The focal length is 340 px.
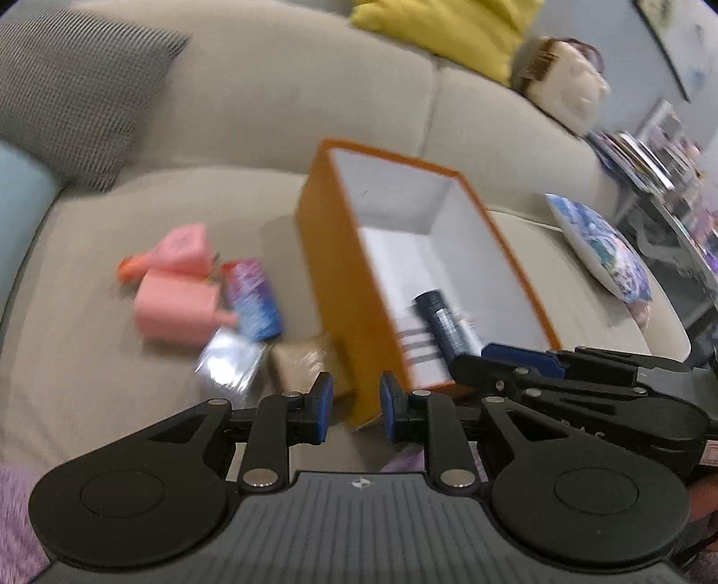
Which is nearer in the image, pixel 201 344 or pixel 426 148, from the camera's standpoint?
pixel 201 344

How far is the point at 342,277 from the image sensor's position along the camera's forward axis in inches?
10.95

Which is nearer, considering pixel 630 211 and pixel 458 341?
pixel 458 341

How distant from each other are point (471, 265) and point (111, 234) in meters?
0.428

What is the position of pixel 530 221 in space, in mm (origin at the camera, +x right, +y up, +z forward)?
(438, 182, 768)

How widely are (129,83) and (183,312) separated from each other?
32.0 cm

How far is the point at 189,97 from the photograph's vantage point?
0.377m

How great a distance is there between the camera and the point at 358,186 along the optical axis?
40.0 cm

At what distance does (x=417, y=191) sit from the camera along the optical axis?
43.1cm

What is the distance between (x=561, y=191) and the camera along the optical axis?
75.6cm

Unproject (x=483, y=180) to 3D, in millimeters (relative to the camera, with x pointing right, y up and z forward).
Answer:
(262, 237, 652)

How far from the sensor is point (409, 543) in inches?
1.70

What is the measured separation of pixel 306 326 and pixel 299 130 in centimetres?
32.4

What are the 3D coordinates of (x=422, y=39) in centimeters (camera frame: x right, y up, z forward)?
(11.4, 45.3, 47.3)

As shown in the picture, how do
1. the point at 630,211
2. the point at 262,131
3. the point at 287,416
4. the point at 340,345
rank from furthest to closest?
the point at 630,211 → the point at 262,131 → the point at 340,345 → the point at 287,416

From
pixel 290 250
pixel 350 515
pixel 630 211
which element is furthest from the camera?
pixel 630 211

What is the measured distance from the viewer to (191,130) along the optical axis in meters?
0.404

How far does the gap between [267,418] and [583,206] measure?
2.746ft

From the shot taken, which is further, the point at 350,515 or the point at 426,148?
the point at 426,148

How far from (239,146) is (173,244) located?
0.272 m

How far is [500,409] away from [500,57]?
749 millimetres

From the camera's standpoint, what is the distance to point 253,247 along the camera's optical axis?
355mm

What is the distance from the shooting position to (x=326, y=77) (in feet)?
1.452
